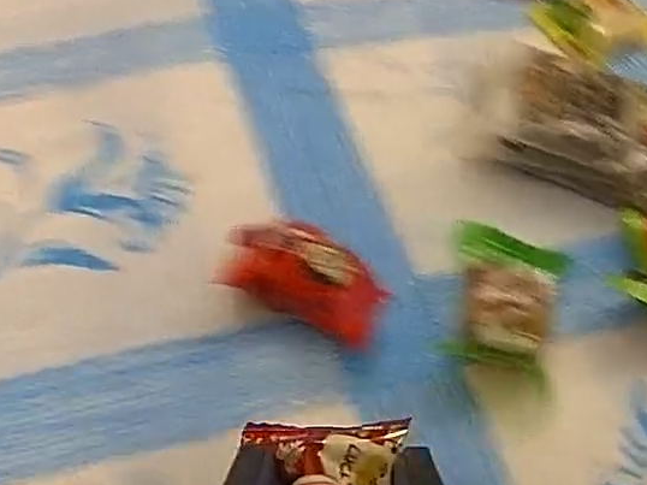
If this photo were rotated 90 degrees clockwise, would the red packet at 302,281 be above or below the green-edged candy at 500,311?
Above

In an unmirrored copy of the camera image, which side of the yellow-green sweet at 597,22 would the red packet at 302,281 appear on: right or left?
Left

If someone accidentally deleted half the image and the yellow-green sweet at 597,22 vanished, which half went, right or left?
Right

